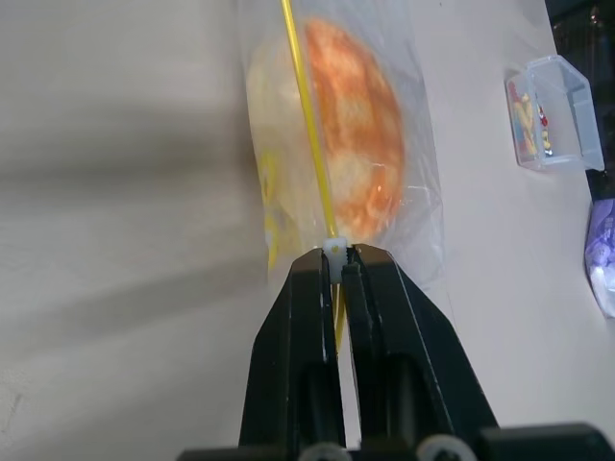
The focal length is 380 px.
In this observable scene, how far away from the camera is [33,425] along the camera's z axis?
9.8cm

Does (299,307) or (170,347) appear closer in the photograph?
(299,307)

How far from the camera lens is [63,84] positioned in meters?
0.12

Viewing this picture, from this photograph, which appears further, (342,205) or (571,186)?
(571,186)

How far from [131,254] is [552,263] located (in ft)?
1.26

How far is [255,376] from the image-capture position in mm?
65

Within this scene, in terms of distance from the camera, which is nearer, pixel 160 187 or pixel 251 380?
pixel 251 380

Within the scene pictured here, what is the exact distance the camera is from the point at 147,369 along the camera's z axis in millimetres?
118

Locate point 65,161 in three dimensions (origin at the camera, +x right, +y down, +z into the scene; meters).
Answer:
(-0.073, -0.020, 0.113)

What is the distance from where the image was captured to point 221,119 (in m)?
0.15

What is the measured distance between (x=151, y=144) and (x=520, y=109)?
353 millimetres

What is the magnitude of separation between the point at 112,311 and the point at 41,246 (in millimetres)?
28

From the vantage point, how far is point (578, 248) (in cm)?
43.0

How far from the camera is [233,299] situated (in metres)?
0.14

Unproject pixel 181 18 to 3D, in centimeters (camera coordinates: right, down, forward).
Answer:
(-4.9, -8.4, 14.9)

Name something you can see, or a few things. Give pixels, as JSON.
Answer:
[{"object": "clear plastic bag", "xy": [337, 144]}]

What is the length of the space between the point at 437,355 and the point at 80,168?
113mm

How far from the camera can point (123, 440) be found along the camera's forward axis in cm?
11.0
